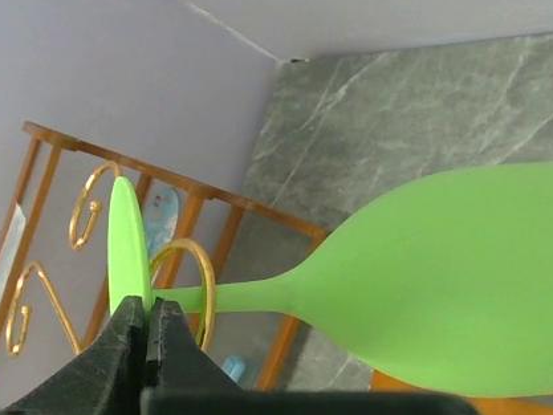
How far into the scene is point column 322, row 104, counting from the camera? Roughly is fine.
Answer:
Approximately 28 in.
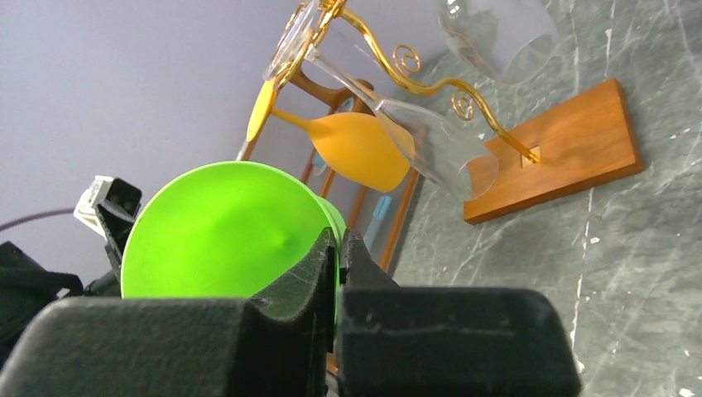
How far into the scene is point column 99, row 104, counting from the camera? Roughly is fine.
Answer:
Approximately 24 in.
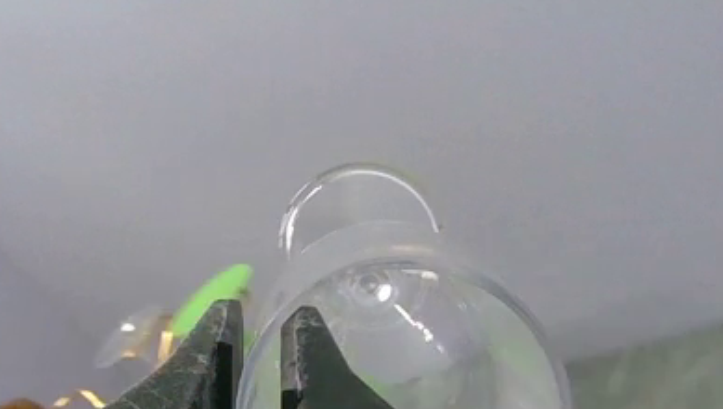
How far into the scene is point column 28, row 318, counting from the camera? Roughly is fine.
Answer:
Approximately 40 in.
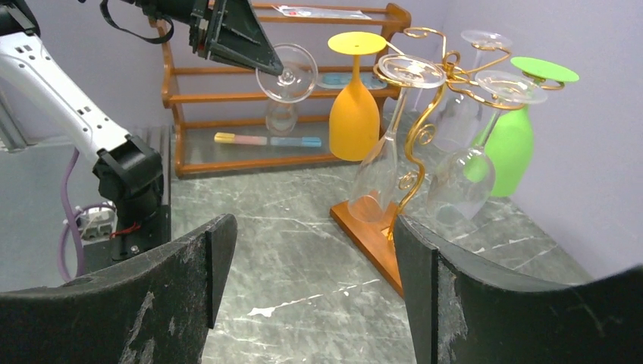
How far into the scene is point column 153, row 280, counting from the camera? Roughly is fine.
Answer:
Approximately 3 in.
